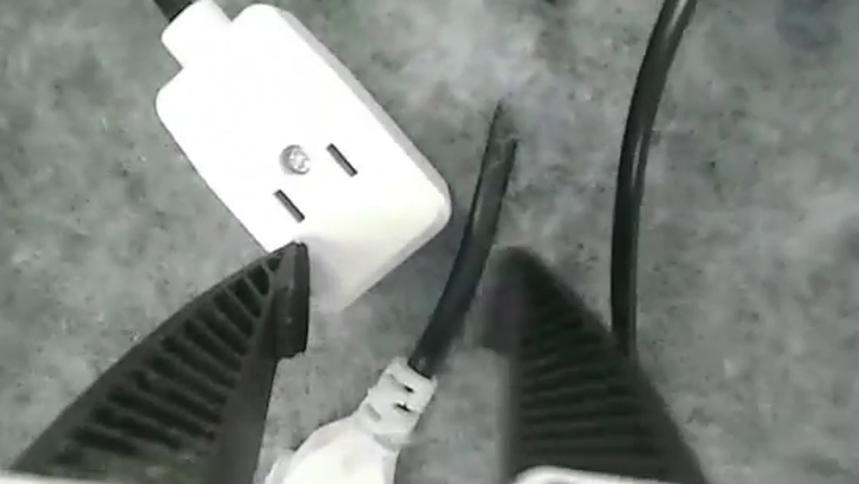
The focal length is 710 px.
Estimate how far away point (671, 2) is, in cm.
11.7
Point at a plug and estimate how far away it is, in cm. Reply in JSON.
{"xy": [274, 123], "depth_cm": 12.0}
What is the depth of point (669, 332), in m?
0.14
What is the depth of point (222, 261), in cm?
14.1
